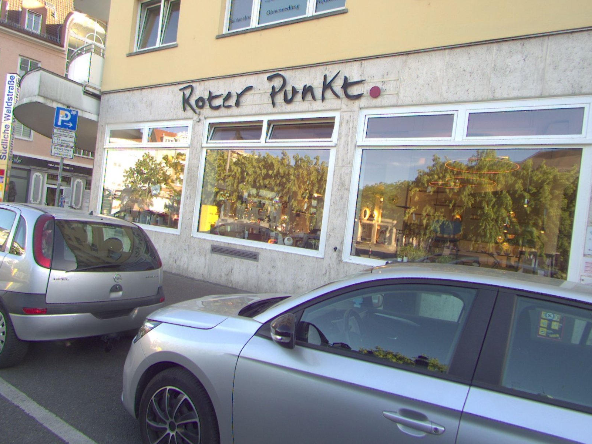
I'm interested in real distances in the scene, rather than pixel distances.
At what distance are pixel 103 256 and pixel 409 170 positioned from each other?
9.61 metres

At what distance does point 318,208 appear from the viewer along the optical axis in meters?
27.5

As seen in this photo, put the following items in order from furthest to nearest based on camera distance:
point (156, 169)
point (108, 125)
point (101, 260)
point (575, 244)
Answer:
point (156, 169) → point (108, 125) → point (575, 244) → point (101, 260)

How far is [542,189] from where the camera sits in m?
11.7

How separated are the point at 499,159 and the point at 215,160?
576 centimetres

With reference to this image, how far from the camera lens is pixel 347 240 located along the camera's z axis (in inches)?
255

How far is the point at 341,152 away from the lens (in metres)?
6.59

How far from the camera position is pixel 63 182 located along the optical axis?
2465 cm

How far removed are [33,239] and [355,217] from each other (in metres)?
4.72

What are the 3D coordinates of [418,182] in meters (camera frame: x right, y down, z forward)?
(4.85, -1.50, 14.85)

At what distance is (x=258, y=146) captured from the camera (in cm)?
740

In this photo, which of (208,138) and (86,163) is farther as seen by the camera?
(86,163)

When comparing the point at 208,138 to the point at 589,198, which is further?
the point at 208,138

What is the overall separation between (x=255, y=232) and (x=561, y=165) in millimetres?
7483

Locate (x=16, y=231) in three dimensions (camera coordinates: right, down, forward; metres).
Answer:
(-2.66, 0.08, 3.33)

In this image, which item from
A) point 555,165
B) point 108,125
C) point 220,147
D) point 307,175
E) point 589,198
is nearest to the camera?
point 589,198

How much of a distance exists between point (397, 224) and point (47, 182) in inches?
934

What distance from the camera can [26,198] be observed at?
23.2m

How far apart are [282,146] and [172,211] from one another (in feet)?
10.7

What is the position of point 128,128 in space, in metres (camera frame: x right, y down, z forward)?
(-4.41, -2.36, 9.48)

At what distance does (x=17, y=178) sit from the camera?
2288 cm

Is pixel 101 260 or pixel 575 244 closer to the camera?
pixel 101 260

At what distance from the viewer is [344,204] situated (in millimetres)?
6511
